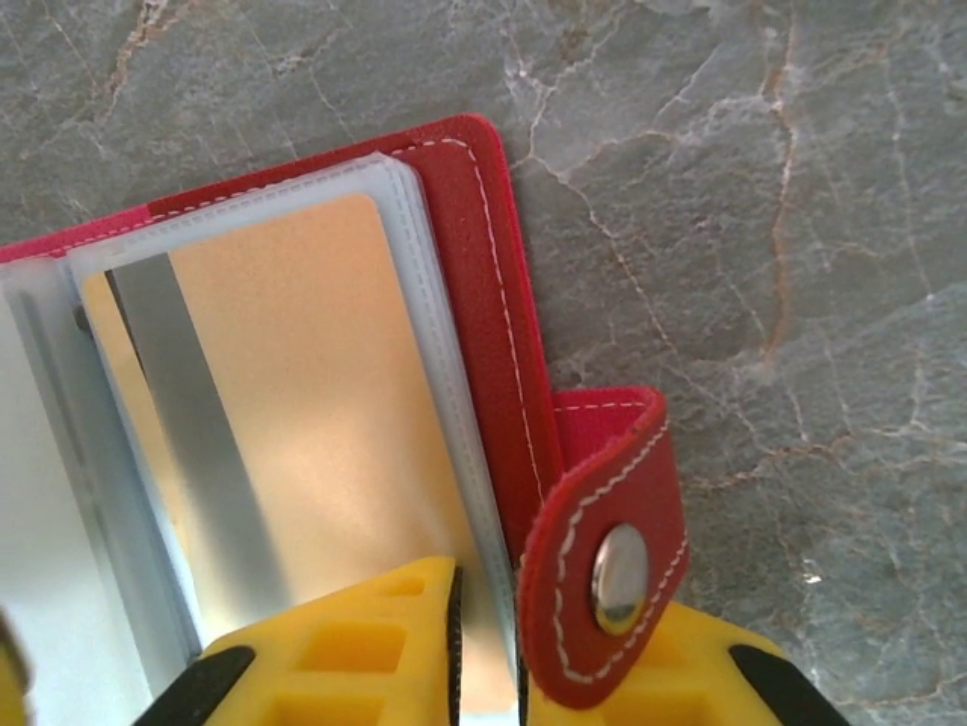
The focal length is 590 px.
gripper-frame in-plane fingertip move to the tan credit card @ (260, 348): left: 4 centimetres, up: 3 centimetres
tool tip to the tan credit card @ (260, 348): 5 centimetres
